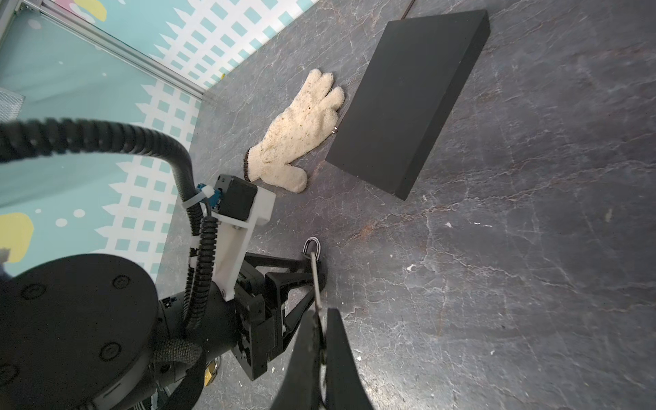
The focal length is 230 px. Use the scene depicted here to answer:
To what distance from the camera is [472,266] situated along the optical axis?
17.5cm

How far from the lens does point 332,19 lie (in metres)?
0.369

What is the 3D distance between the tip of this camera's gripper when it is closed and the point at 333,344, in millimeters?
21

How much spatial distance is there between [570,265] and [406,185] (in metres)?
0.114

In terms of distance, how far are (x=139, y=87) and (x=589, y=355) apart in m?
1.004

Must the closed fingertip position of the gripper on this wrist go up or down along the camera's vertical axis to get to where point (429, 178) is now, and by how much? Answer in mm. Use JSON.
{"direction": "up", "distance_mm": 66}

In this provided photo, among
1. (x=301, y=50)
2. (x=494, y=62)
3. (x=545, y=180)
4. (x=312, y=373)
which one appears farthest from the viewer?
(x=301, y=50)

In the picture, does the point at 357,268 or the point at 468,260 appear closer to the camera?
the point at 468,260

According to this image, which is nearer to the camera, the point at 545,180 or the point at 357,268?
the point at 545,180

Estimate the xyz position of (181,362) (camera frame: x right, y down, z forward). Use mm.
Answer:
(-101, 112, 165)

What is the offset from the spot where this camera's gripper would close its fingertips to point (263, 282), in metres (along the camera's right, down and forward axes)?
(-0.051, 0.021, 0.109)

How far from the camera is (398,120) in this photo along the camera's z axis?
214mm

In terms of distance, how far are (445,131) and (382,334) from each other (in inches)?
7.16

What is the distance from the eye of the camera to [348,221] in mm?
260

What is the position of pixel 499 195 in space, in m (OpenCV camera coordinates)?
(0.134, -0.001, 0.174)

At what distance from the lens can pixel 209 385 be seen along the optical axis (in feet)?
1.203

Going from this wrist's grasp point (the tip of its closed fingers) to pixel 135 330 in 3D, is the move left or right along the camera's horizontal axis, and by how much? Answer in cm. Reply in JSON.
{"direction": "left", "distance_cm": 8.9}

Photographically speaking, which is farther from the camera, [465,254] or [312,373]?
[465,254]

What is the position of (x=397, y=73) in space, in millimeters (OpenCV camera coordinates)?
(74, -114, 227)

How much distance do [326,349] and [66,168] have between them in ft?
2.794

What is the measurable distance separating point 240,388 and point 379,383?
8.67 inches

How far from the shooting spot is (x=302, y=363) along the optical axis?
0.068 m

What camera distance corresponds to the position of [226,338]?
0.186m

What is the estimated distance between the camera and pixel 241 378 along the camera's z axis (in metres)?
0.320

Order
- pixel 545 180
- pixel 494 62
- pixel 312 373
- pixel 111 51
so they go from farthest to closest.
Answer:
1. pixel 111 51
2. pixel 494 62
3. pixel 545 180
4. pixel 312 373

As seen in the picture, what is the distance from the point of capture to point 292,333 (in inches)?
8.53

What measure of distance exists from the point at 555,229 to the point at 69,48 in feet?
3.303
